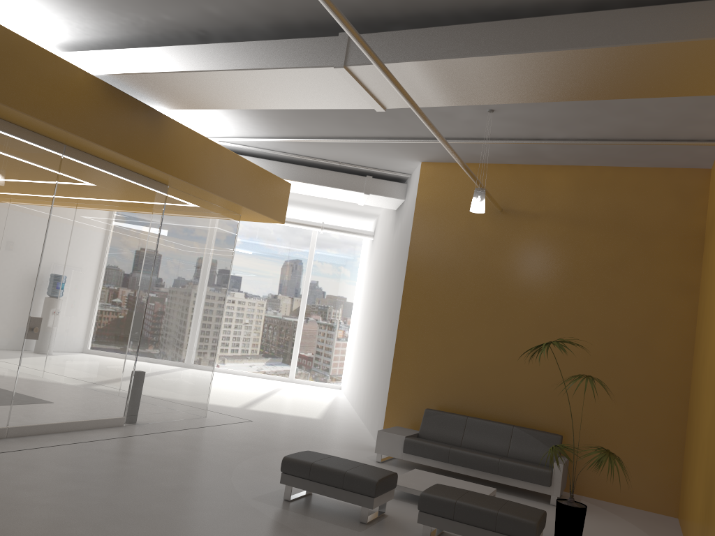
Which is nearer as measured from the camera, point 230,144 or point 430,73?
point 430,73

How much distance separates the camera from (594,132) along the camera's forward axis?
7521 millimetres

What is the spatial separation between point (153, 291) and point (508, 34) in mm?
5755

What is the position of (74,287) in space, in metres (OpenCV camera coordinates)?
(-3.34, 0.23, 7.30)

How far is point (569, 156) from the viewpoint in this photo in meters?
8.53

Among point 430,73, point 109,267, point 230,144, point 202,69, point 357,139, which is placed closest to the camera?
point 430,73

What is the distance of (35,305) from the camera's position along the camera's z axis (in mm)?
6857

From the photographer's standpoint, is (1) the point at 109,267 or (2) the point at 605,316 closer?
(1) the point at 109,267

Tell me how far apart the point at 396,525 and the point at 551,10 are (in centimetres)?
466

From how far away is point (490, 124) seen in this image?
25.5 ft

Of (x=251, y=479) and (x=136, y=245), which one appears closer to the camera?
(x=251, y=479)

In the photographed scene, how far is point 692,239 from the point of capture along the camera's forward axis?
8.12 metres

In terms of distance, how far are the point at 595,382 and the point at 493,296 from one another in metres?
1.81

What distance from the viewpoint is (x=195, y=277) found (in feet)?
30.3

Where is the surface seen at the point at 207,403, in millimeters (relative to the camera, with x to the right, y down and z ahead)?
(-2368, 2147, 9788)

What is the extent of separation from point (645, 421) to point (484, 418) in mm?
2086

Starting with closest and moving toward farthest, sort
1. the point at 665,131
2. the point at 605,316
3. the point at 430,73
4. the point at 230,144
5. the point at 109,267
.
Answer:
the point at 430,73 < the point at 665,131 < the point at 109,267 < the point at 605,316 < the point at 230,144

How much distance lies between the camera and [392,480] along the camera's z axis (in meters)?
5.88

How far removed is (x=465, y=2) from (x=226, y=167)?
4728 millimetres

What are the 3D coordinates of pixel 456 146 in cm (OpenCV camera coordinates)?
(141, -173, 882)

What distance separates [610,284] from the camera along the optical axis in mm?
8437

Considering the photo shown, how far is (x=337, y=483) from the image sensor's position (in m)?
5.69

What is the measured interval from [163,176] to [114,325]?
201 cm
